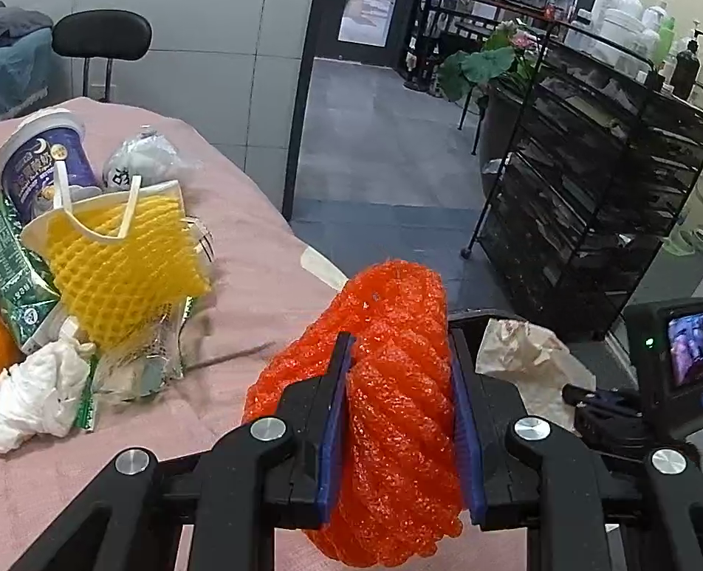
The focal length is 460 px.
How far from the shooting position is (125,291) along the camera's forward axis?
23.1 centimetres

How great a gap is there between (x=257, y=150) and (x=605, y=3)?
3.842ft

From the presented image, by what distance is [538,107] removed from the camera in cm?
120.2

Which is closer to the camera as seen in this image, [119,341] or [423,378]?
[423,378]

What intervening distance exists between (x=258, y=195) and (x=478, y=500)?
0.349 metres

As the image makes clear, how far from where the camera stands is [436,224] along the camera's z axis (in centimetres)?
177.3

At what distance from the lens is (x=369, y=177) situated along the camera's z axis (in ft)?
7.337

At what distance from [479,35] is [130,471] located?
448.6cm

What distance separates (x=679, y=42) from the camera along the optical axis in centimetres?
84.0

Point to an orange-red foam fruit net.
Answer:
(394, 422)

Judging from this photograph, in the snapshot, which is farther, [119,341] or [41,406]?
[119,341]

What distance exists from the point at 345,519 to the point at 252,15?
4.337ft

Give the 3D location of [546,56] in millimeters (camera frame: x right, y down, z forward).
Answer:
(570, -672, 1127)

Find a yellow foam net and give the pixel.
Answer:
(128,267)

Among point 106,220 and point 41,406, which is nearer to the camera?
point 41,406

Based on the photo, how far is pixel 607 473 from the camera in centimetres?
6.7

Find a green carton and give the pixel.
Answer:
(7, 267)

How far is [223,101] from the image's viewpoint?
4.138 ft

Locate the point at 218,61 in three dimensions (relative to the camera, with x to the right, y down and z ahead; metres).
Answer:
(-0.406, -0.639, 1.176)

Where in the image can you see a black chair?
(103, 38)

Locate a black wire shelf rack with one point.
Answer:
[594,193]

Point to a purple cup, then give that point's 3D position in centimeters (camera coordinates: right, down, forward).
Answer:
(43, 171), at (-21.6, -7.0, 25.4)

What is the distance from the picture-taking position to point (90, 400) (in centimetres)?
21.1
